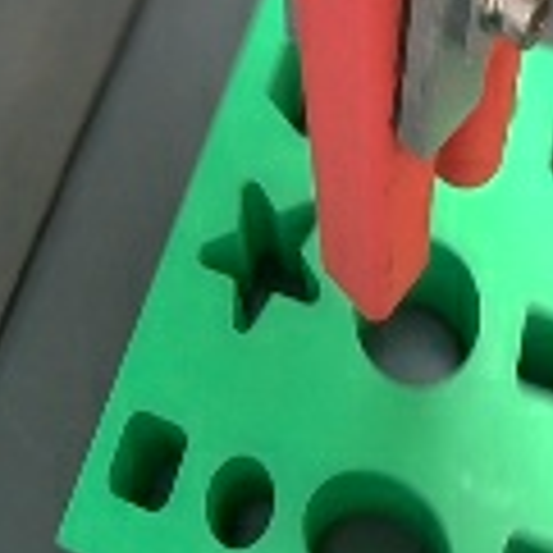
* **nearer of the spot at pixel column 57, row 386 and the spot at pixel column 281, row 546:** The spot at pixel column 281, row 546.
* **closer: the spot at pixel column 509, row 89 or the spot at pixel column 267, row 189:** The spot at pixel column 509, row 89.
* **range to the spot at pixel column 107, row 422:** 11.8 inches.
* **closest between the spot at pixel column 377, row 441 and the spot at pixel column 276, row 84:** The spot at pixel column 377, row 441.
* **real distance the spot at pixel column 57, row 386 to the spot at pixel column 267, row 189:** 5.1 inches.
